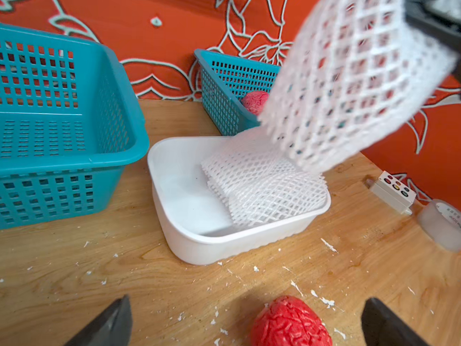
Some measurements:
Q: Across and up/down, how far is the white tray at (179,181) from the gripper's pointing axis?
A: left: 10.0 cm and down: 7.6 cm
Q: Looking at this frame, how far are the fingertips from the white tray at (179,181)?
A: 27.4 cm
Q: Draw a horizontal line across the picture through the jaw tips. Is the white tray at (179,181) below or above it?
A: above
